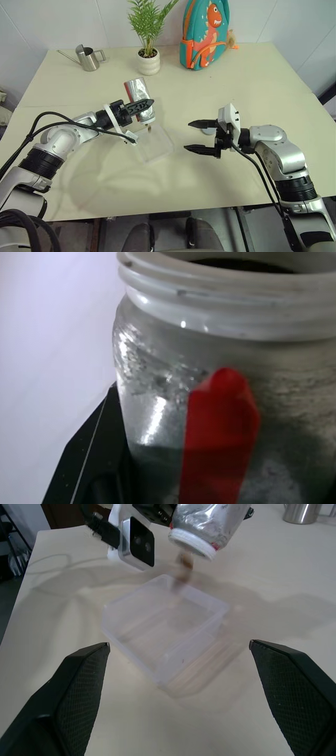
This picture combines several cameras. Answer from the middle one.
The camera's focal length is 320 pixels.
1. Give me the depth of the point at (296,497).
6.1 centimeters
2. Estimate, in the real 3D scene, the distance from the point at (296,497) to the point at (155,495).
2.8 centimeters
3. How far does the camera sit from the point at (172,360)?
5.6 centimeters
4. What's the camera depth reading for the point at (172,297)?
5.4 centimeters
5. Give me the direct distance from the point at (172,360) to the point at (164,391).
0.6 centimeters
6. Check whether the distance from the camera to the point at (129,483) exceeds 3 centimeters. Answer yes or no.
yes
